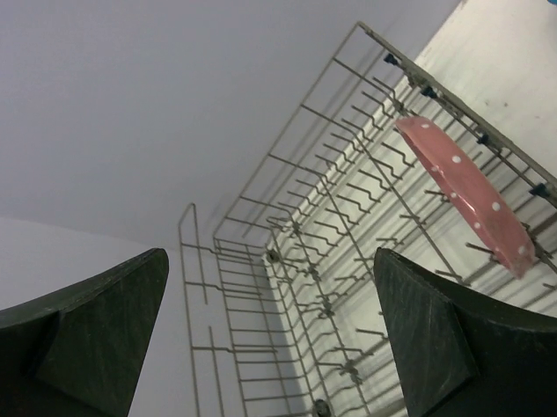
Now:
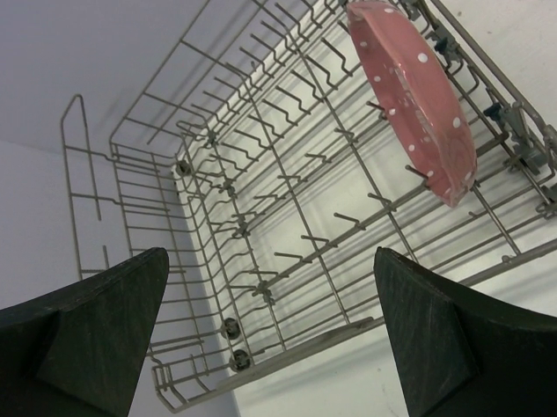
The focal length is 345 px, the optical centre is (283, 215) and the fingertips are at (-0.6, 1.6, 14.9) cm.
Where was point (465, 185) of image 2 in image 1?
[522, 258]
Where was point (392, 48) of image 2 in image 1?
[429, 154]
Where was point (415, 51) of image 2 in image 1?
[449, 155]
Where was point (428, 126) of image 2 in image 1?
[471, 211]
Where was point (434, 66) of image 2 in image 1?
[468, 164]
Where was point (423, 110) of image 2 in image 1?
[464, 199]
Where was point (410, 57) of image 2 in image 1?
[445, 160]
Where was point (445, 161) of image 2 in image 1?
[494, 238]
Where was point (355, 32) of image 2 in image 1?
[405, 138]
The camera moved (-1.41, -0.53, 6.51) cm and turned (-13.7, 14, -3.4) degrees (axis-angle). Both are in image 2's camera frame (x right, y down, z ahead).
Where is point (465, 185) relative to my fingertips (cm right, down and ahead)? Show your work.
In image 1: (522, 258)
Lens distortion: small
Corrected for the turn = (522, 258) rotated by (13.7, -14, 3.4) degrees = (412, 185)
Shift in x = 412 - 465 = -53 px
Pixels from centre = 412 - 283 = 129 px
Depth = (focal length * move right - pixels from centre * move ahead) / shift = (345 * (-1.41) - 129 * 6.51) / (-53) = (-486.45 - 839.79) / (-53) = -1326.24 / (-53) = 25.0 cm
Right of the camera: about 13.3 cm
Down from the camera: about -2.2 cm
Offset = (right, down, depth) - fingertips = (13.3, -2.2, 25.0) - (-0.6, 1.6, 14.9) = (13.9, -3.8, 10.1) cm
Between the fingers? no
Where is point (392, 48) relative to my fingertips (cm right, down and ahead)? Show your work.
In image 1: (429, 154)
Lens distortion: small
Corrected for the turn = (429, 154) rotated by (13.7, -14, 3.4) degrees = (349, 78)
Shift in x = 349 - 392 = -43 px
Pixels from centre = 349 - 283 = 66 px
Depth = (focal length * move right - pixels from centre * move ahead) / shift = (345 * (-1.41) - 66 * 6.51) / (-43) = (-486.45 - 429.66) / (-43) = -916.11 / (-43) = 21.3 cm
Right of the camera = (x - centre x) * depth / focal length = (392 - 283) * 21.3 / 345 = 6.7 cm
Down from the camera = (y - centre y) * depth / focal length = (48 - 215) * 21.3 / 345 = -10.3 cm
Offset = (right, down, depth) - fingertips = (6.7, -10.3, 21.3) - (-0.6, 1.6, 14.9) = (7.3, -11.9, 6.4) cm
Between the fingers? no
